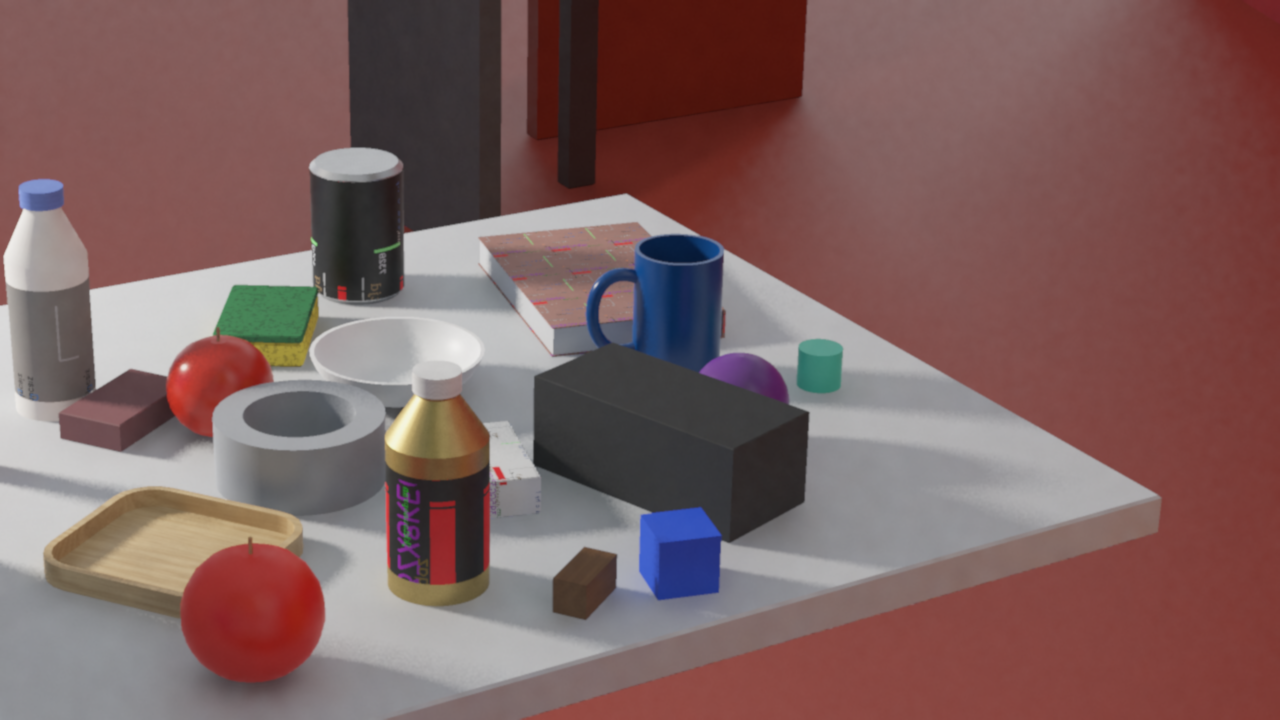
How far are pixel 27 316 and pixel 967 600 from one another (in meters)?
1.773

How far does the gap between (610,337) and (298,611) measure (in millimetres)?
551

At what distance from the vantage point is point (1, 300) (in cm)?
412.5

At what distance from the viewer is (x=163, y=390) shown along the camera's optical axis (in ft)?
5.819

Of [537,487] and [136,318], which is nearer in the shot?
[537,487]

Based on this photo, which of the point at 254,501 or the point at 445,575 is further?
the point at 254,501

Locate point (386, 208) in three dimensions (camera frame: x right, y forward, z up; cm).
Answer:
(-20.0, 196.4, 12.0)

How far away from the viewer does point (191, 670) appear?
1.457 metres

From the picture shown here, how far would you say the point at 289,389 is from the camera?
67.49 inches

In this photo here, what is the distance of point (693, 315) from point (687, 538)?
31.5cm

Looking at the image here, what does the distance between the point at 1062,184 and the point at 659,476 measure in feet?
10.808

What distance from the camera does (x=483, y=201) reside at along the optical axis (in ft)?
13.863

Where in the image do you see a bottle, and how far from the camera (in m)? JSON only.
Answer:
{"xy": [48, 306], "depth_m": 1.736}

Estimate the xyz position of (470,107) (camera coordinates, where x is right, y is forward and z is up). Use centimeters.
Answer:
(-28.5, 418.5, 42.5)

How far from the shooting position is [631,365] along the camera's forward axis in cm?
171.7

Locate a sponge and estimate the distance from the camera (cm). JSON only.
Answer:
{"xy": [272, 320], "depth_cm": 188.7}

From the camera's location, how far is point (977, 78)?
5461mm

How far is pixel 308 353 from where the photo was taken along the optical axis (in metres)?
1.895

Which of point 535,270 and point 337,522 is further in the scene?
point 535,270
